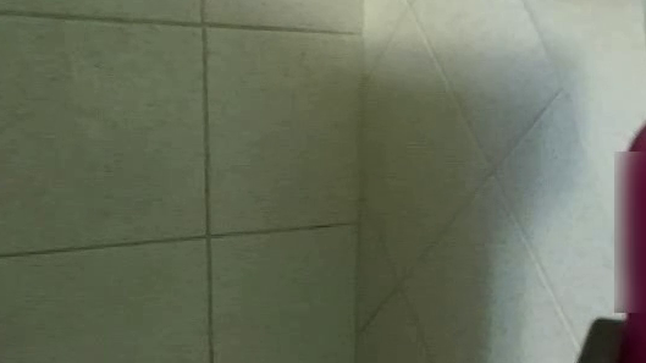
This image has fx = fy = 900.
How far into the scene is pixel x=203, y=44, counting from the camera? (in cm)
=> Around 48.2 cm.
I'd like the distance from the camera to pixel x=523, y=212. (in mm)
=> I'd estimate 414 mm.
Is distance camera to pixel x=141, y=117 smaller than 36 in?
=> Yes
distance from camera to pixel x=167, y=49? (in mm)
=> I'd estimate 474 mm.
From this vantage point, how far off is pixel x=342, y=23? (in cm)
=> 52.1 cm from the camera.
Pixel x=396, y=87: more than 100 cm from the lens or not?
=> No
